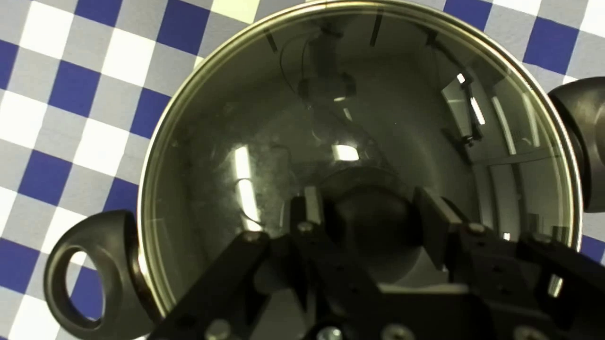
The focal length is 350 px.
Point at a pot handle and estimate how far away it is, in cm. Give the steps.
Pixel: (101, 236)
Opposite edges: (43, 288), (132, 273)
Size in the image = sqrt((132 - 43)^2 + (288 - 273)^2) = 90 px
Real size ≈ 5.4 cm
Distance from the camera = focal length * real size / size in the image = 350 * 5.4 / 90 = 21.0 cm
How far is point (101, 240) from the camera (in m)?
0.226
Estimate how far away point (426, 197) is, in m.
0.158
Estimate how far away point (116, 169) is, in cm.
32.8
